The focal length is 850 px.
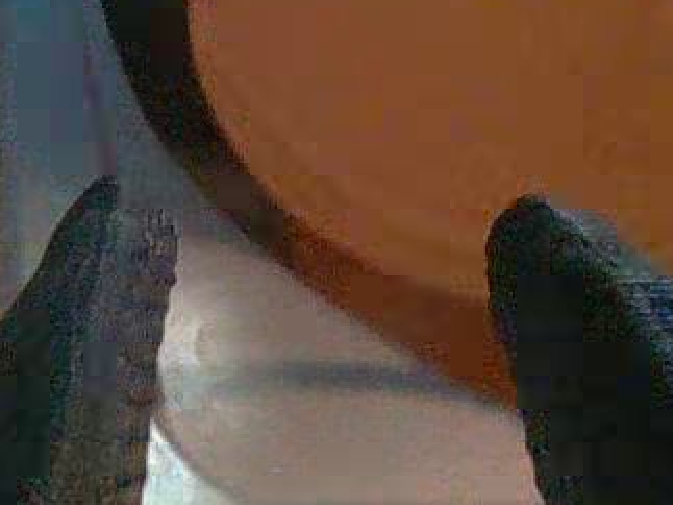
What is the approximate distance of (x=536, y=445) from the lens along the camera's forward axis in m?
0.091

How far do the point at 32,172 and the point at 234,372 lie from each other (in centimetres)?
5.9

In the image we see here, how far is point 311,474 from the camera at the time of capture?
0.424 ft

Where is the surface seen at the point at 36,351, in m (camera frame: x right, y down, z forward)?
(-0.025, 0.008, 0.070)

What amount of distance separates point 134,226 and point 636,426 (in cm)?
5.4

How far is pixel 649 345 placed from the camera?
72 mm

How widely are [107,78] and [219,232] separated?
0.061 m

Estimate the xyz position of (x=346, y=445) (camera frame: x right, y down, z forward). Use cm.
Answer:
(0.1, 3.1, 13.8)

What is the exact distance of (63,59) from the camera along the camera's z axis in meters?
0.202

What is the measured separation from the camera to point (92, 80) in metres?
0.200

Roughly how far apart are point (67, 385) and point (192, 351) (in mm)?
72

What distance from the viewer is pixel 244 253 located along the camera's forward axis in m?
0.170

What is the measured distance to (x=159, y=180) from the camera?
0.584 ft

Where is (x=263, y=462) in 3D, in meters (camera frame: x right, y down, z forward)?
(-0.011, 0.031, 0.126)

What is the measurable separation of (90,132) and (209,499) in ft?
0.316

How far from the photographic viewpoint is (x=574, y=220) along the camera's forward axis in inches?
3.62

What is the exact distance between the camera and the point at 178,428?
0.404 feet

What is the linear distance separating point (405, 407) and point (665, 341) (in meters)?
0.085
